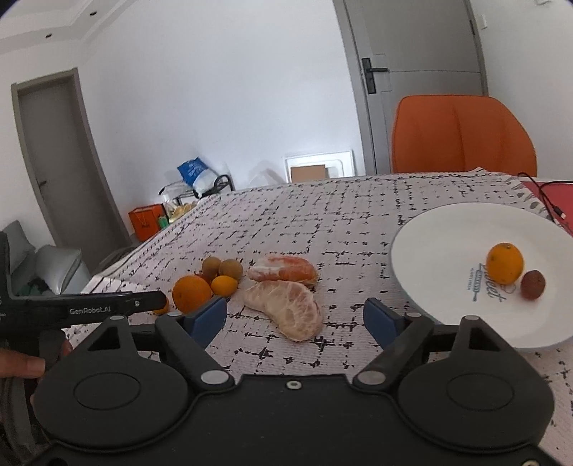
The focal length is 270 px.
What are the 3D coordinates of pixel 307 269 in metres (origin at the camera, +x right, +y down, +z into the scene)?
(0.012, 0.030, 0.248)

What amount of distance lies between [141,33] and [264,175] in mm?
1749

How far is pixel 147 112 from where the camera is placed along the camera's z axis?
6.193 ft

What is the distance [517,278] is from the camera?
17.4cm

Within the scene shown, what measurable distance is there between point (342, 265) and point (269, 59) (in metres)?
1.71

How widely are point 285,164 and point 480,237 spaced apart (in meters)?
1.68

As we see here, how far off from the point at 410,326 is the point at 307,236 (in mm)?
261

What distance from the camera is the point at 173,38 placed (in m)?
1.50

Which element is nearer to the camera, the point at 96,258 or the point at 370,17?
the point at 370,17

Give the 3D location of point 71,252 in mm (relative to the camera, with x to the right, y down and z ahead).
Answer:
(-1344, 97, 1193)

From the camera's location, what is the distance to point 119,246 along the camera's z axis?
240.5cm

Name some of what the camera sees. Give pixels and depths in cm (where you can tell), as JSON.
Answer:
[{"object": "table", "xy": [322, 208], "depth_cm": 41.6}, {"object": "plate", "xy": [441, 258], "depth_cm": 23.5}, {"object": "small citrus", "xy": [505, 262], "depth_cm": 17.7}, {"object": "chair", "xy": [462, 136], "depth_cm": 63.9}, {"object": "lychee", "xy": [533, 284]}]

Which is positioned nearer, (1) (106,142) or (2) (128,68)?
(2) (128,68)

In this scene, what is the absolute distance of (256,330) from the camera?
22.3 centimetres

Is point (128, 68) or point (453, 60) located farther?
point (128, 68)

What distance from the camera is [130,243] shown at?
2451 mm

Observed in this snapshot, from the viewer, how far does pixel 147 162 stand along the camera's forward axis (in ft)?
7.03

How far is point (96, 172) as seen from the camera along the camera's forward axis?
6.830 feet
